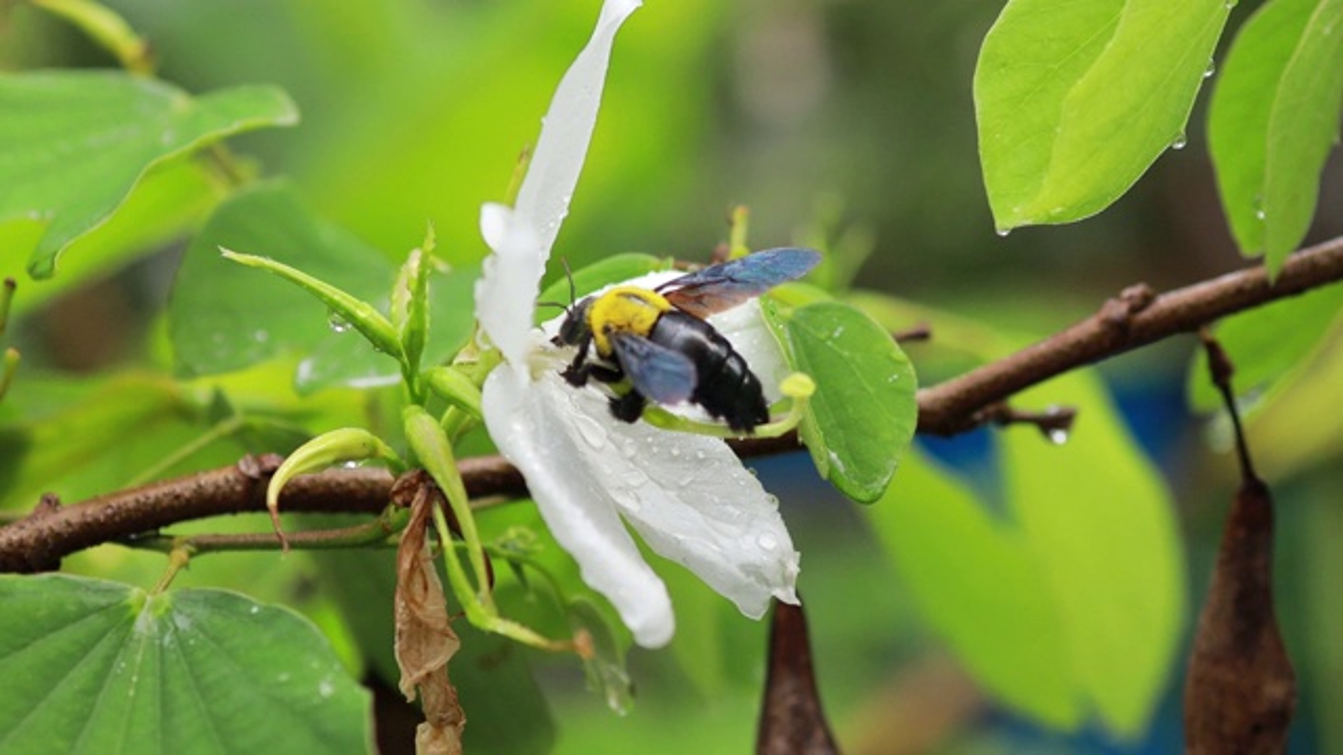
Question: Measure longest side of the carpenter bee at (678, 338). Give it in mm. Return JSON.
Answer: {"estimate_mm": 26}

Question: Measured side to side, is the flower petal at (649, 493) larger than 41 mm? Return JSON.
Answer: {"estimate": false}

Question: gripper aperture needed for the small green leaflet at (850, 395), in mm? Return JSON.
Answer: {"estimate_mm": 12}

